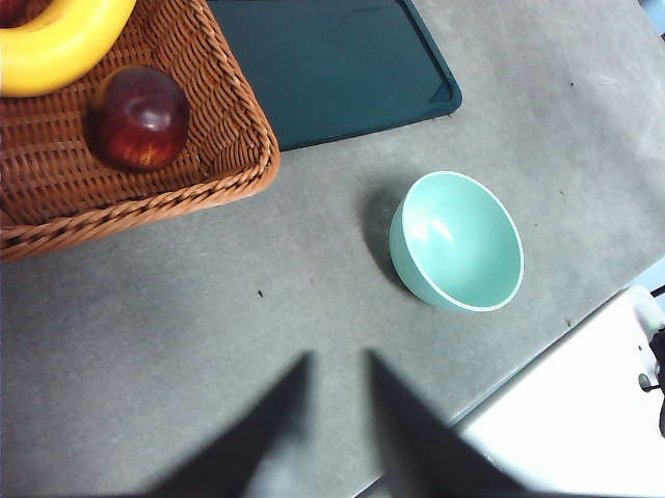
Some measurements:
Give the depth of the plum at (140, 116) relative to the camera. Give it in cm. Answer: Approximately 27.6 centimetres.
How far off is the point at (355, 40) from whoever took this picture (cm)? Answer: 47.9 centimetres from the camera.
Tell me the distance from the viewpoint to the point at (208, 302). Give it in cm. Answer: 32.4 centimetres or so.
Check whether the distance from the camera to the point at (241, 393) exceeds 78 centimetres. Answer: no
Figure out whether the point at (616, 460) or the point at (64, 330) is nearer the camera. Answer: The point at (64, 330) is closer to the camera.
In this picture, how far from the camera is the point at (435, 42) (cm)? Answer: Approximately 54.2 centimetres.
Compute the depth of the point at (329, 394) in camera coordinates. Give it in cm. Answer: It's 34.0 centimetres away.
